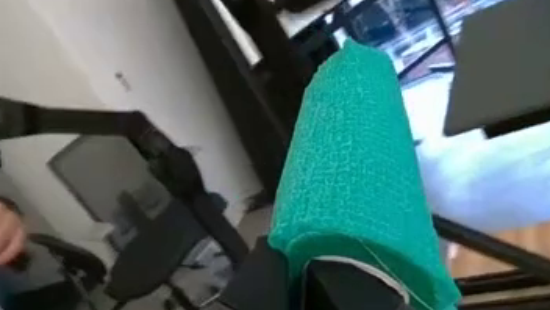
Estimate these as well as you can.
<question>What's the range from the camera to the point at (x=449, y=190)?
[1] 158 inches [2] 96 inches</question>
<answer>2</answer>
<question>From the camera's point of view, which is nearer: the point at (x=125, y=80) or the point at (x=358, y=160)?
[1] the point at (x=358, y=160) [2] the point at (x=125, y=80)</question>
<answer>1</answer>
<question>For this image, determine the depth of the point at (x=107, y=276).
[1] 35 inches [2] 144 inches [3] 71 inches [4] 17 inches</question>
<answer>3</answer>
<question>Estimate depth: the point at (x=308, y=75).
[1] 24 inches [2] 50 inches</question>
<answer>1</answer>
